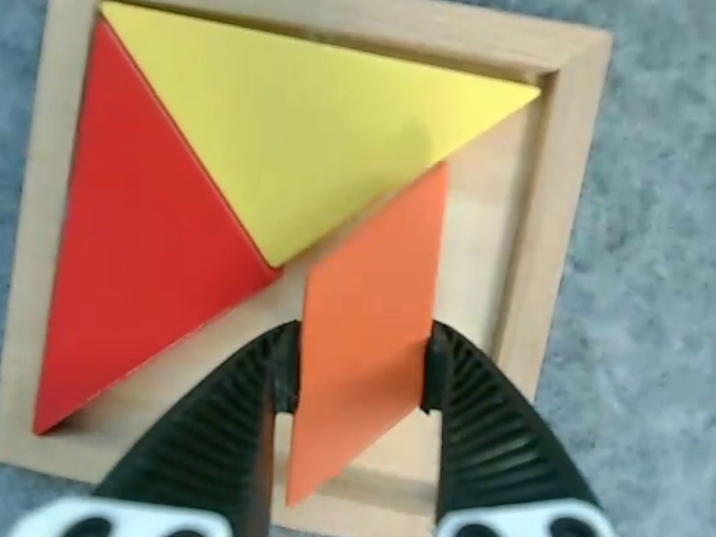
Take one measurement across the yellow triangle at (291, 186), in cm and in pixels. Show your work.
Real span ≈ 4.8 cm
Endpoints: (275, 266), (320, 44)
Apparent span = sqrt((320 - 275)^2 + (266 - 44)^2) = 227 px
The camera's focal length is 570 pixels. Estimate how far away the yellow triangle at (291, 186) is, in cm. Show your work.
Depth = focal length * real span / apparent span = 570 * 4.8 / 227 = 12.1 cm
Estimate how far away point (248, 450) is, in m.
0.087
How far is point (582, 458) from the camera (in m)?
0.134
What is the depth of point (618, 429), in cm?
13.3
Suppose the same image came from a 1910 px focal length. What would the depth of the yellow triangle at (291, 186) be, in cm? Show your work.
Depth = focal length * real span / apparent span = 1910 * 4.8 / 227 = 40.4 cm
